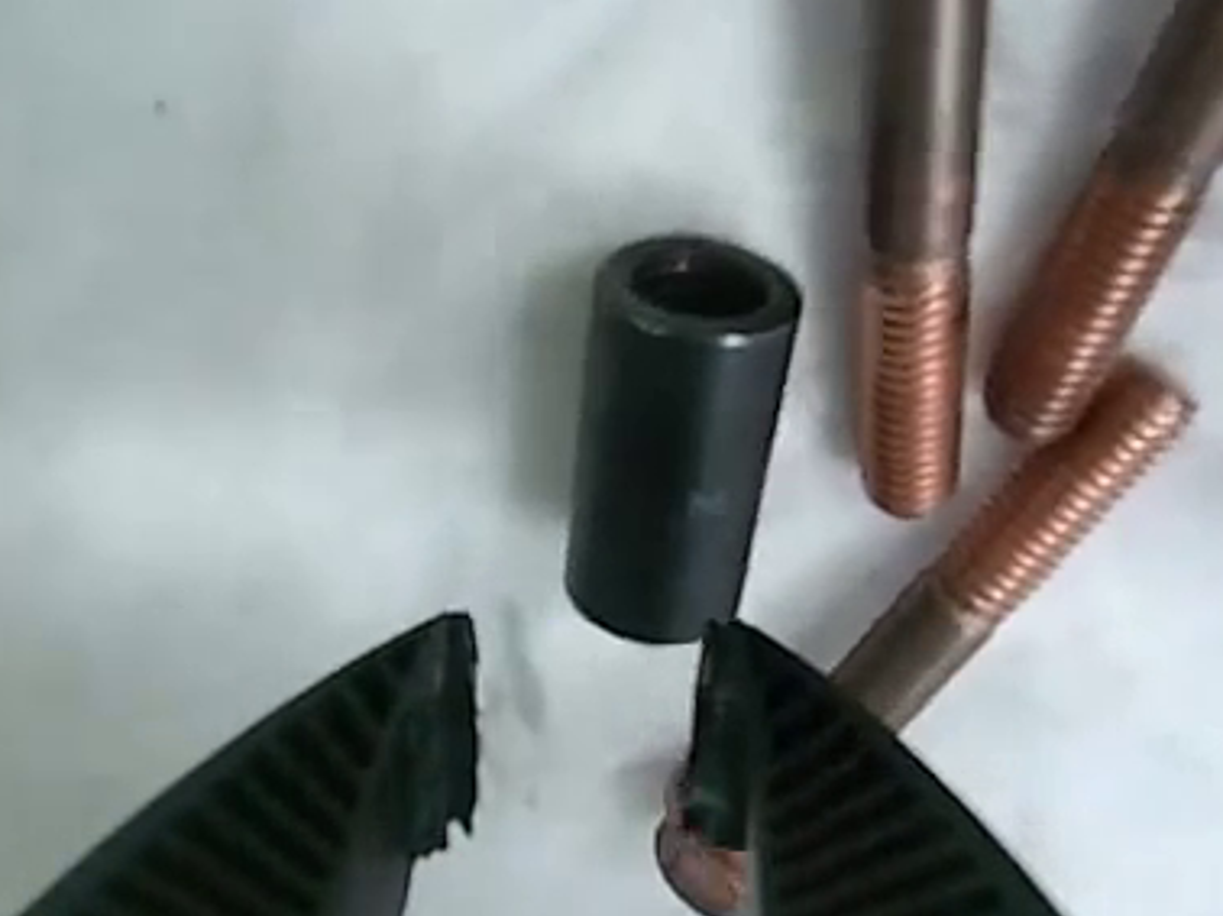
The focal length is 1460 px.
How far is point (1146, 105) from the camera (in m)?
0.127
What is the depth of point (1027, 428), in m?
0.144
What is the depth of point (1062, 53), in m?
0.129
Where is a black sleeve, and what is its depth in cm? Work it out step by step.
Location: (677, 432)
Endpoints: (651, 644), (705, 236)
Span in pixels = sqrt((705 - 651)**2 + (644 - 236)**2) = 412 px
Real span ~ 4.1 cm
Distance = focal length * real span / span in pixels = 1460 * 4.1 / 412 = 14.5 cm
